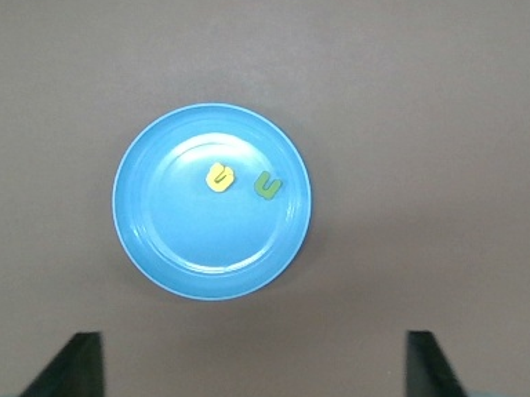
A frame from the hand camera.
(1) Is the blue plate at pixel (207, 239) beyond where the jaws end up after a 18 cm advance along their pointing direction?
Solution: yes
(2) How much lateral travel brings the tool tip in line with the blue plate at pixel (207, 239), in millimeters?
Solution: The lateral shift required before the jaws line up with the blue plate at pixel (207, 239) is 75 mm to the left.
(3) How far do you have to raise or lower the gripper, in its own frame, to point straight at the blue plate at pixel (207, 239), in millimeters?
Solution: In the gripper frame, the vertical correction needed to align with the blue plate at pixel (207, 239) is 71 mm down.
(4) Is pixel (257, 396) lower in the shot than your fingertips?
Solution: Yes.
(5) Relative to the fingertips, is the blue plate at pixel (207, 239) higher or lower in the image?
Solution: In the image, the blue plate at pixel (207, 239) appears higher than the fingertips.
